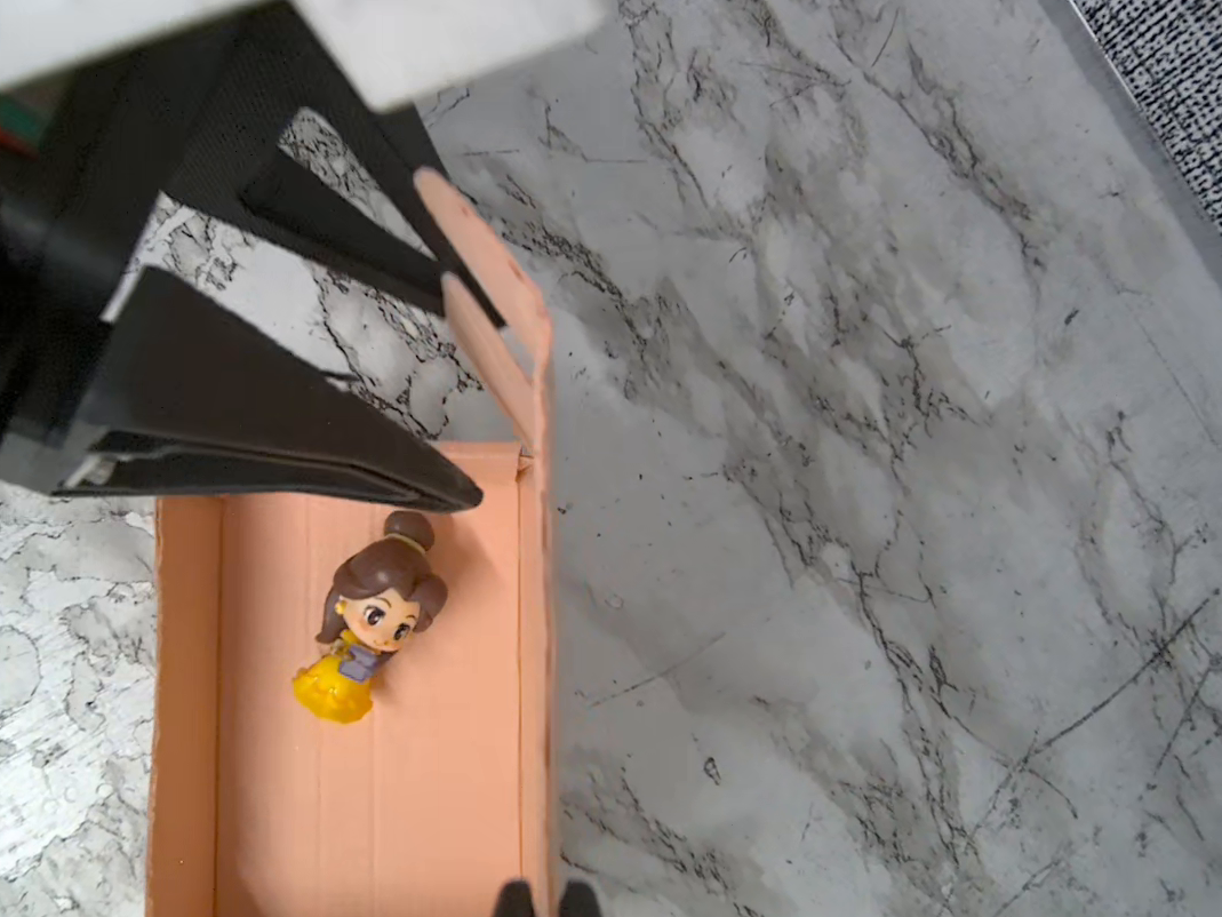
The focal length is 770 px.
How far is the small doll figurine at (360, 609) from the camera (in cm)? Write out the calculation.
Physical span ≈ 2.6 cm
Edge pixels: (331, 588), (406, 642)
Span in the image = √((406 − 331)² + (642 − 588)²) = 92 px
Depth = focal length × physical span / span in the image = 770 × 2.6 / 92 = 21.8 cm
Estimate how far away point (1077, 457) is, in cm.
30.1
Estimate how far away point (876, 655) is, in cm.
28.1
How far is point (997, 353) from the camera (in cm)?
30.2
